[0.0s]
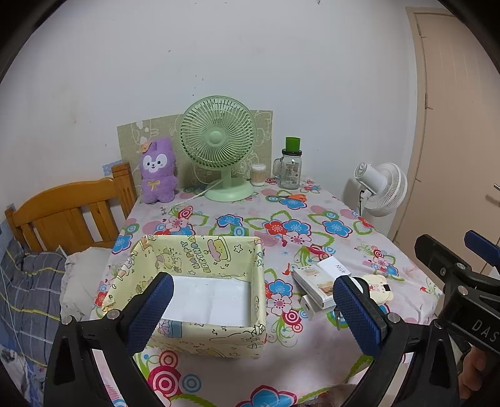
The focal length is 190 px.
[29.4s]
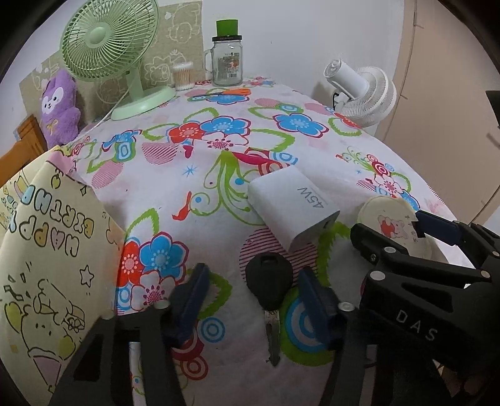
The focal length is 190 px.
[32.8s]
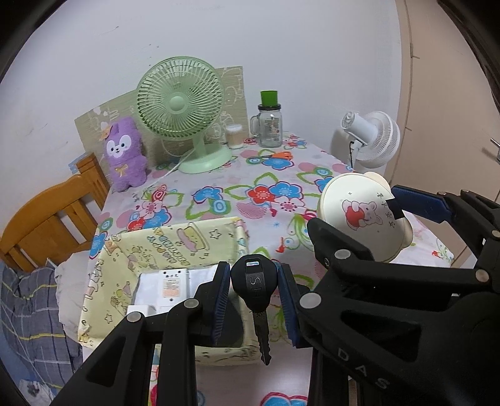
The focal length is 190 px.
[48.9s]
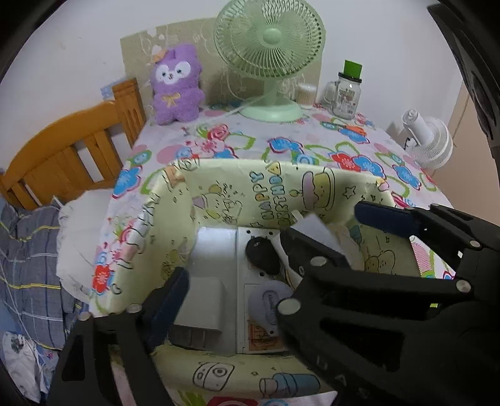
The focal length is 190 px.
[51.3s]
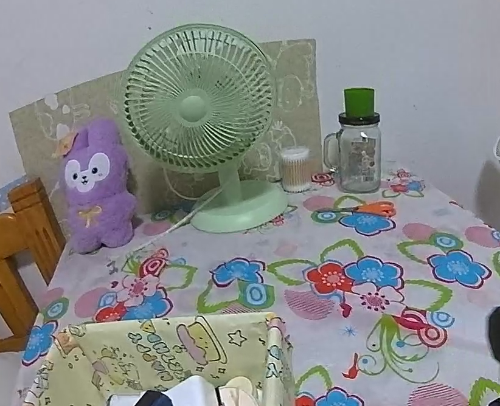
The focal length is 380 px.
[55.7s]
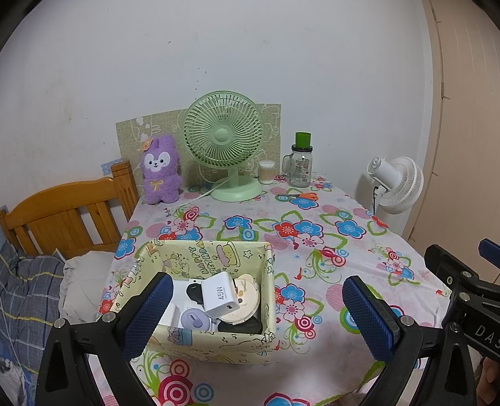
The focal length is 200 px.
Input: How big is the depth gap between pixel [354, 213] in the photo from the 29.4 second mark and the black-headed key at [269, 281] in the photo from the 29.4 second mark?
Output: 4.0 cm.
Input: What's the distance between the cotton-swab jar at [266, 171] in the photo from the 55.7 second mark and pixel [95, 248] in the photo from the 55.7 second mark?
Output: Somewhere around 79.2 cm.
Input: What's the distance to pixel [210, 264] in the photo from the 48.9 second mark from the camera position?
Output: The depth is 18.7 cm.
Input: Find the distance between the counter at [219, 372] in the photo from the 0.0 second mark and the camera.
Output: Depth: 19.1 cm.
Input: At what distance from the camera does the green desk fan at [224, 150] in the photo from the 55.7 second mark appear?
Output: I'd say 50.4 cm.
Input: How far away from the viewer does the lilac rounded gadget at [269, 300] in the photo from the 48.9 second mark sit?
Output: It's about 14.0 cm away.
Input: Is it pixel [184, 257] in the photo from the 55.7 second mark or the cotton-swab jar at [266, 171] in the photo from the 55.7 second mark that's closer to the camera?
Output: The nearer one is pixel [184, 257] in the photo from the 55.7 second mark.
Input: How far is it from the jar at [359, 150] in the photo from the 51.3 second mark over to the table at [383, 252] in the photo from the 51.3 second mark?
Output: Roughly 22.2 cm.
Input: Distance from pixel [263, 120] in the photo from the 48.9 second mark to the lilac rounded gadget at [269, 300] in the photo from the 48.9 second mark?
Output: It's about 40.4 cm.
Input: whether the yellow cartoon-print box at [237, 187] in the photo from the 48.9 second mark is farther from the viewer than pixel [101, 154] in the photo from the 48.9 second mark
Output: Nope
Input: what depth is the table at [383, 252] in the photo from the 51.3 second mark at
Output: The table at [383, 252] in the photo from the 51.3 second mark sits about 47.1 cm away.
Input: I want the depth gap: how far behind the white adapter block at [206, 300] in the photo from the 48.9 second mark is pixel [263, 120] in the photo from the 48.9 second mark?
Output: 27.0 cm, approximately.
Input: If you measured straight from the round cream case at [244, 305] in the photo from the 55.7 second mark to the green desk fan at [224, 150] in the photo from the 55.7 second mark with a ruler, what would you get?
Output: About 37.4 cm apart.
